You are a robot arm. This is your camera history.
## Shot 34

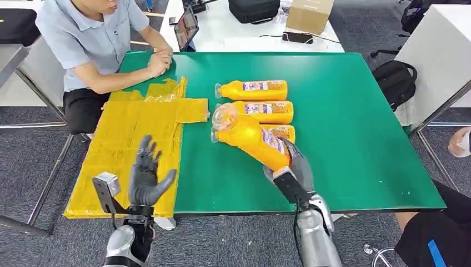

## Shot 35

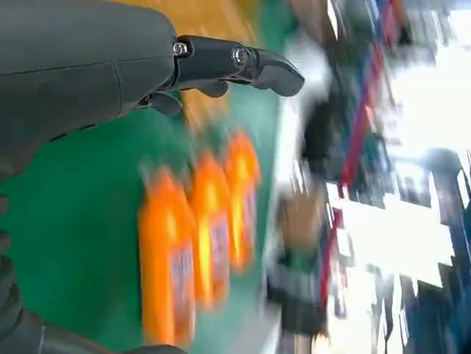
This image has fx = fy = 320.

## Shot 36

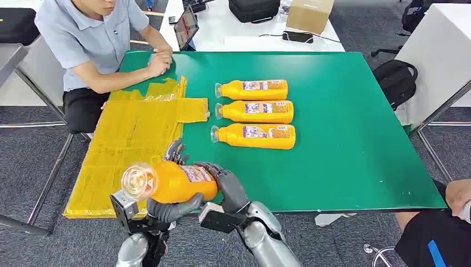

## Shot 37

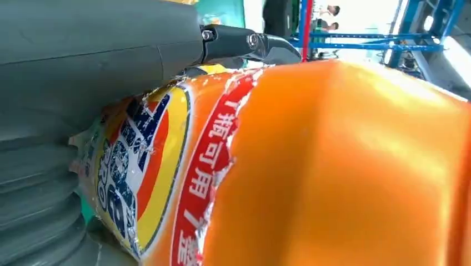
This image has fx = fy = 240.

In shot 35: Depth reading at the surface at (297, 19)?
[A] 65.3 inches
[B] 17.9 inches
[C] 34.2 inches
[C]
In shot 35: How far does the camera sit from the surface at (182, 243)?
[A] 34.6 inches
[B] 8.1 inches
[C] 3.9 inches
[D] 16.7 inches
[D]
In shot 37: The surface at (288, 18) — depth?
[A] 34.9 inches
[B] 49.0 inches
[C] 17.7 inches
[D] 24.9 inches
[B]
